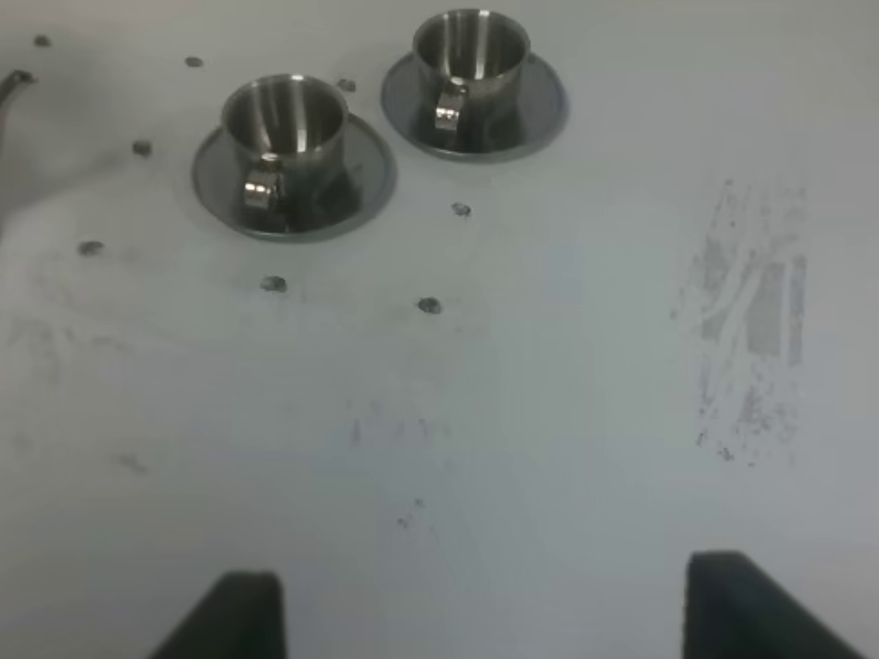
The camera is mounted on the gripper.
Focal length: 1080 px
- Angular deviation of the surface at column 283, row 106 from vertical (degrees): 44
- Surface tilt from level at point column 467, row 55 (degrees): 46
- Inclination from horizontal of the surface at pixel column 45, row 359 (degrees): 0
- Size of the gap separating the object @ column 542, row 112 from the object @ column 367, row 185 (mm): 13
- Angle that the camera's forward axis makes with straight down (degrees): 41
